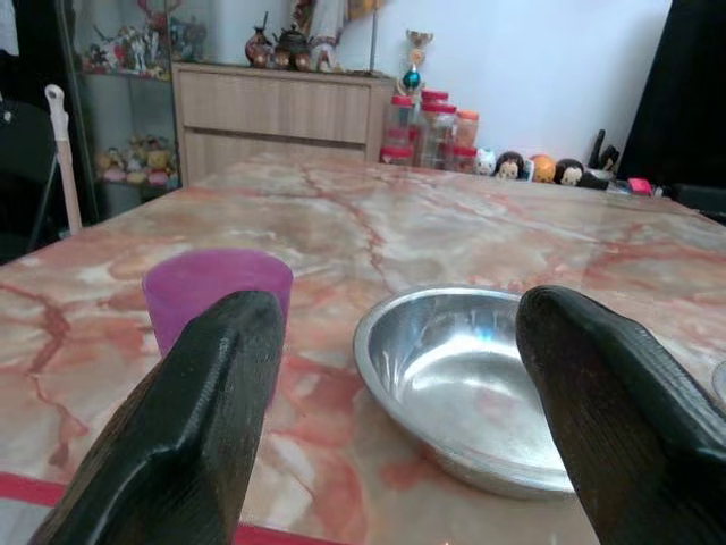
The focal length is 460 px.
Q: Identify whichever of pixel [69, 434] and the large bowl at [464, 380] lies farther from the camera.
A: the large bowl at [464, 380]
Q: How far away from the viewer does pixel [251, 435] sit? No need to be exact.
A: 8 cm
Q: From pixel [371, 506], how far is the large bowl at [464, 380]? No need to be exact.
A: 11 cm
